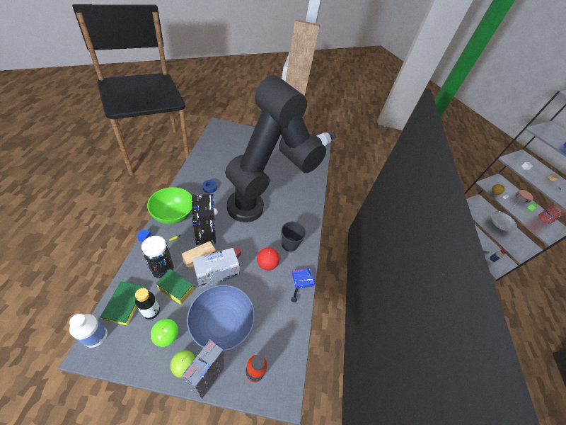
camera to the sponge at (122, 304) distance pls
about 31 inches
Can you tell how far the spot at (475, 372) is from the camera?
about 23 inches
What depth does the camera see the cup at (292, 234) at?
about 41 inches
What depth would a depth sensor at the camera report for the box at (303, 278)?
about 37 inches
Depth reading at the spot at (124, 108)?
about 65 inches
The spot at (390, 180) and the spot at (251, 325): which of them is farther from the lens?
the spot at (390, 180)
Depth reading at the spot at (189, 412)?
about 47 inches
Can you tell how far the spot at (272, 221) is from the camera?
about 43 inches
